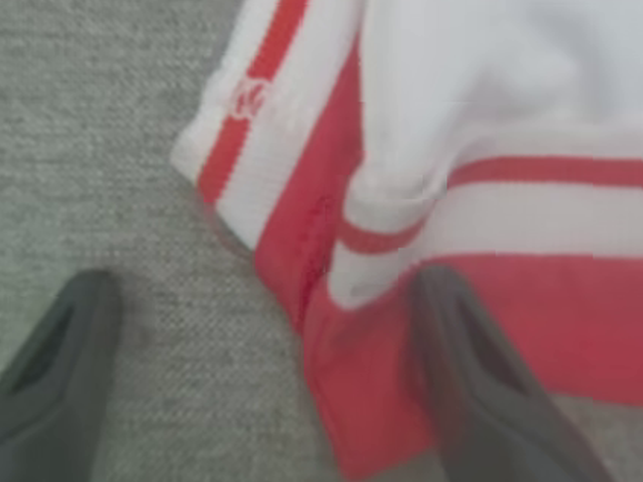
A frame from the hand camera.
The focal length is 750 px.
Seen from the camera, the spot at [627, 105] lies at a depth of 0.104 m.
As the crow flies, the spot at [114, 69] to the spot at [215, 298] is 0.036 m.
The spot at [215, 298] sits 0.102 m from the camera.
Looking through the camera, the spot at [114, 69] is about 0.106 m away.
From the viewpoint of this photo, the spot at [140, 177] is 0.103 m away.
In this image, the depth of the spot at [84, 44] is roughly 0.106 m.
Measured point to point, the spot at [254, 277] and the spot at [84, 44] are 0.042 m apart.
